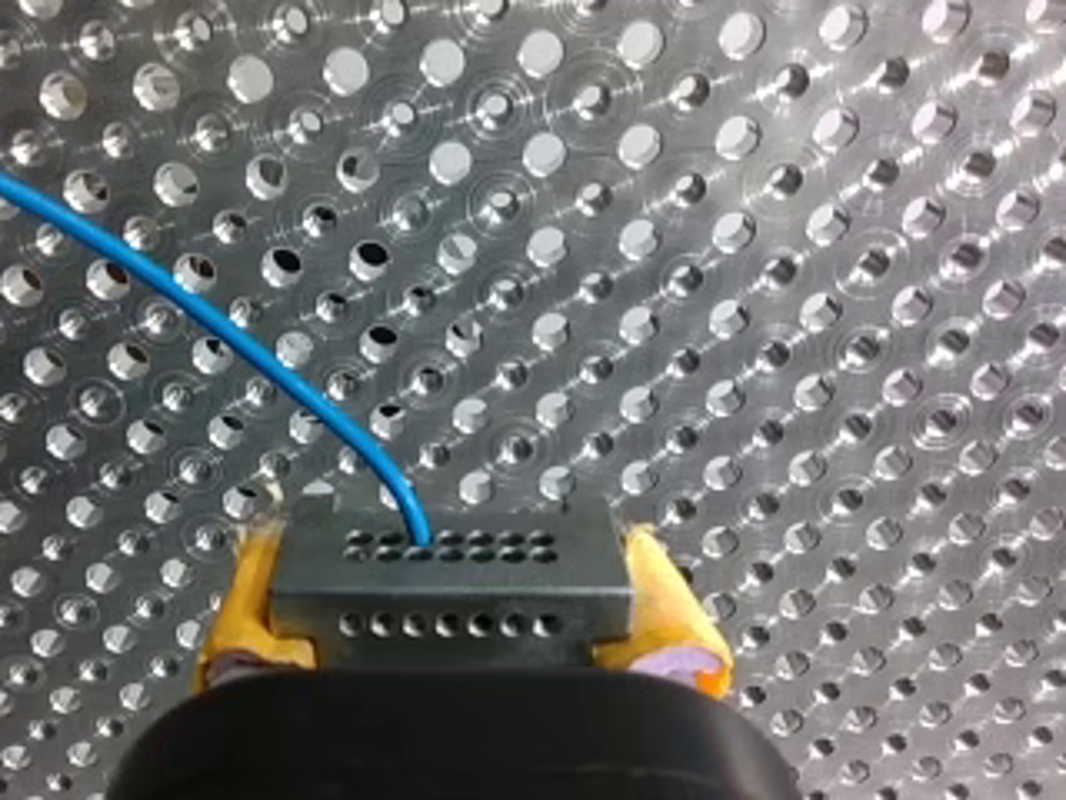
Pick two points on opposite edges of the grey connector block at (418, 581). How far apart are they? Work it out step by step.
Real size ≈ 4.1 cm
Edges: (274, 581), (627, 581)
Size in pixels = 627 − 274 = 353 px
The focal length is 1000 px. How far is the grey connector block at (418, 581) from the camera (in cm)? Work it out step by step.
Depth = focal length × real size ÷ size in pixels = 1000 × 4.1 ÷ 353 = 11.6 cm
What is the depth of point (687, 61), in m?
0.20
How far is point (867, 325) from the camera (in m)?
0.23
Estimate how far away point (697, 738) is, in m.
0.08
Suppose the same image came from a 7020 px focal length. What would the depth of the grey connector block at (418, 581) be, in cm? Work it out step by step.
Depth = focal length × real size ÷ size in pixels = 7020 × 4.1 ÷ 353 = 81.5 cm
